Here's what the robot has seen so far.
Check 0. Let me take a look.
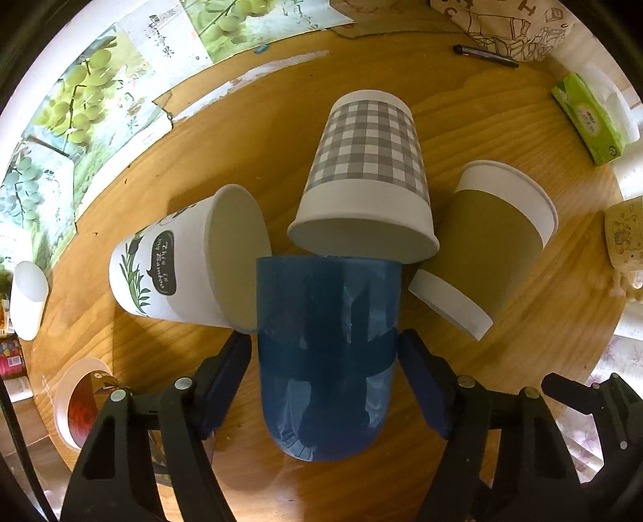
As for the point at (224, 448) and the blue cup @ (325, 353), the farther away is the point at (224, 448).
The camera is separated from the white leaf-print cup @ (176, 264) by 98 millimeters.
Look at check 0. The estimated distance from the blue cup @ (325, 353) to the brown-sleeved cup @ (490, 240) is 98 millimeters.
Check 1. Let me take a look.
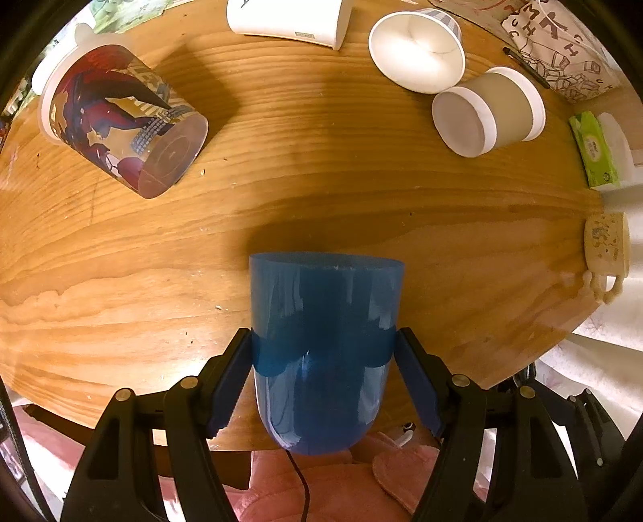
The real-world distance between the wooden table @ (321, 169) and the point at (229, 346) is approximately 115 millimeters.
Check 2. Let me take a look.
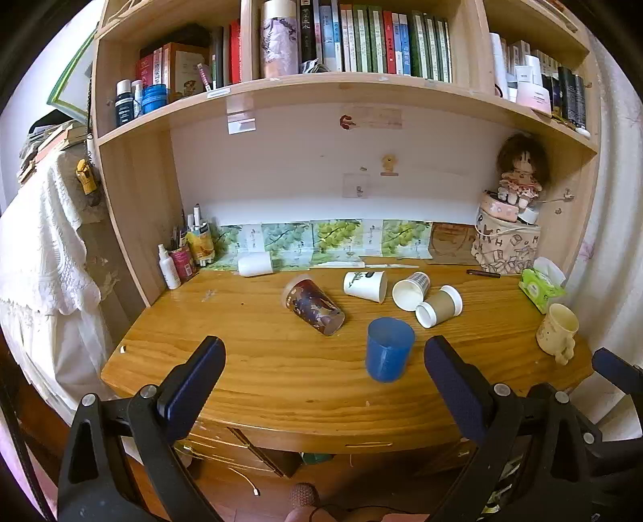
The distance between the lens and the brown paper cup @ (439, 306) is 448 millimeters.
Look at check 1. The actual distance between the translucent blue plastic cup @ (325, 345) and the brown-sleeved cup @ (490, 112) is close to 168 millimeters.
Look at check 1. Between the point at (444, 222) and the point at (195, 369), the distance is 201 millimeters.
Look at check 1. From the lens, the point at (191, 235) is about 137 millimeters away.
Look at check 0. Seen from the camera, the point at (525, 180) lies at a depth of 92 millimeters.
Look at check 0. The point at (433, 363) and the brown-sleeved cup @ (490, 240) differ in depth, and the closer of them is the point at (433, 363).
